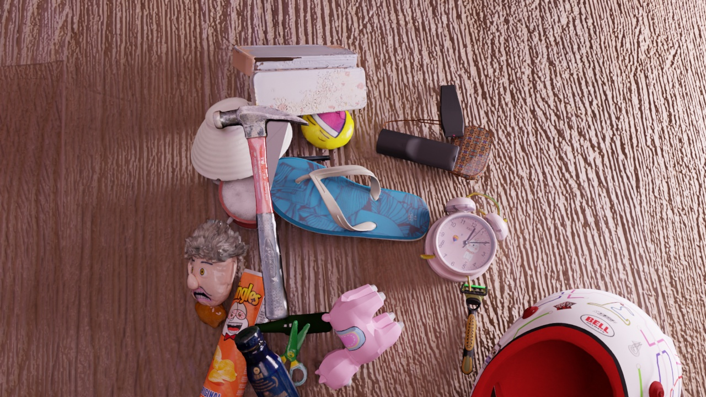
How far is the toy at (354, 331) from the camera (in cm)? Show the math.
Edge pixels: (318, 382), (394, 313)
Real span across the line of sight ≈ 16.0 cm
Apparent span = √((394 − 318)² + (382 − 313)²) = 103 px
Focal length ≈ 510 px
Distance from the camera = focal length × real span ÷ apparent span = 510 × 16.0 ÷ 103 = 79.2 cm
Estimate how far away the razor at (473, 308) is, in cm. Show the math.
Edge pixels: (470, 281), (470, 373)
Real span across the line of sight ≈ 15.1 cm
Apparent span = 373 − 281 = 92 px
Distance from the camera = focal length × real span ÷ apparent span = 510 × 15.1 ÷ 92 = 83.7 cm
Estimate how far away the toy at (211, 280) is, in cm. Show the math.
Edge pixels: (228, 223), (196, 312)
Real span across the line of sight ≈ 15.0 cm
Apparent span = √((228 − 196)² + (312 − 223)²) = 95 px
Distance from the camera = focal length × real span ÷ apparent span = 510 × 15.0 ÷ 95 = 80.5 cm
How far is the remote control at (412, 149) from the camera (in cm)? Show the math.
Edge pixels: (377, 138), (456, 158)
Real span across the line of sight ≈ 14.2 cm
Apparent span = √((456 − 377)² + (158 − 138)²) = 81 px
Distance from the camera = focal length × real span ÷ apparent span = 510 × 14.2 ÷ 81 = 89.4 cm
